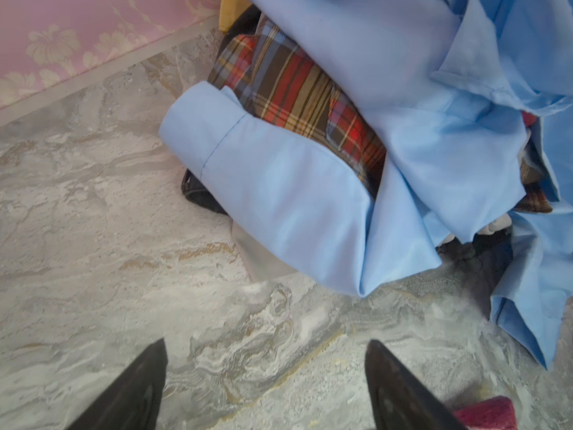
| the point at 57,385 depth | 19.8 cm |
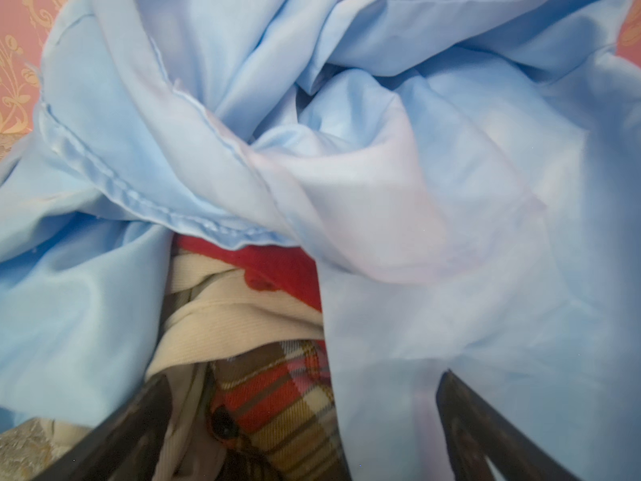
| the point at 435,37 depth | 11.9 cm |
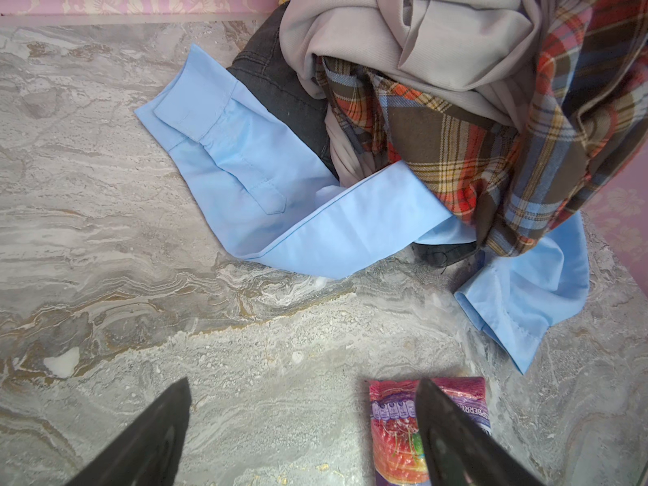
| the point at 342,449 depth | 23.8 cm |
